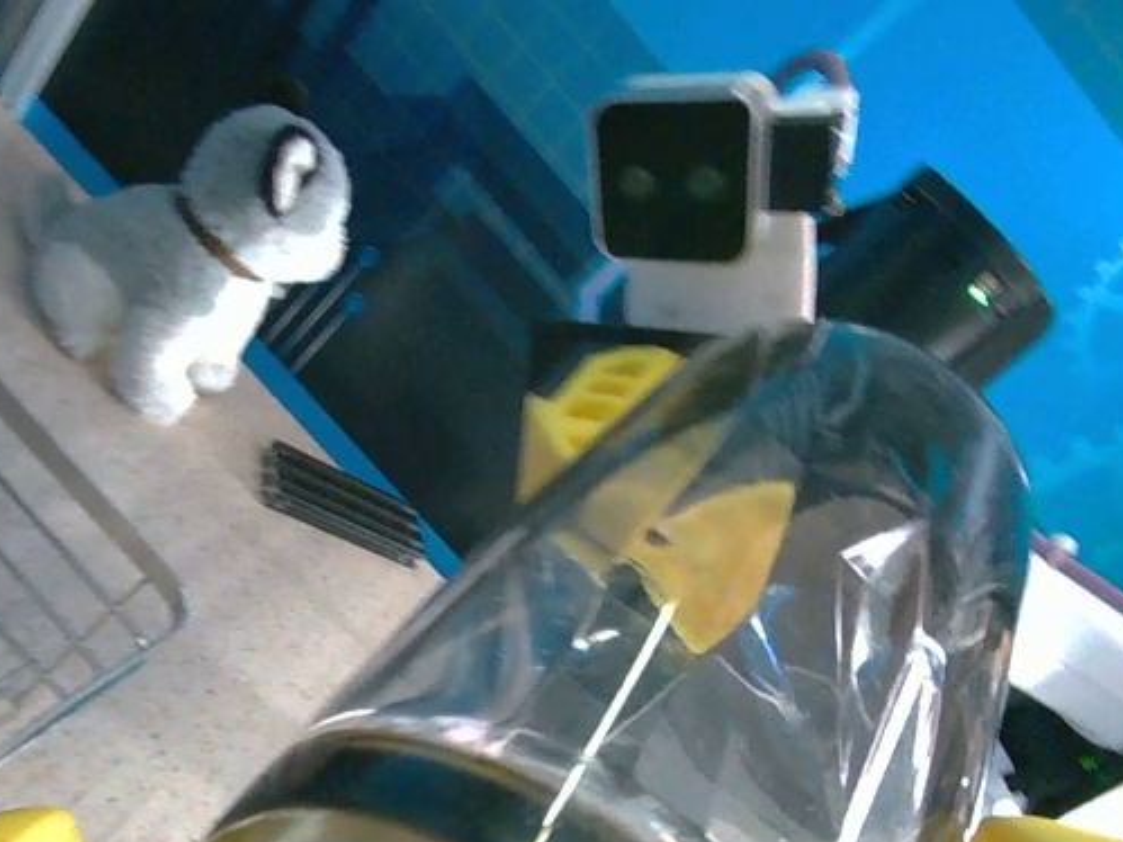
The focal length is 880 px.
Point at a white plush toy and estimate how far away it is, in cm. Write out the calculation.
Location: (158, 271)
Endpoints: (68, 350), (345, 170)
Size in the image = √((345 − 68)² + (350 − 170)²) = 330 px
Actual size ≈ 22.8 cm
Distance from the camera = focal length × actual size ÷ size in the image = 880 × 22.8 ÷ 330 = 60.8 cm
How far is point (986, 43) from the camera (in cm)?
59.3
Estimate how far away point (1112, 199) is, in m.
0.604
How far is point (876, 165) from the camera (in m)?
0.637
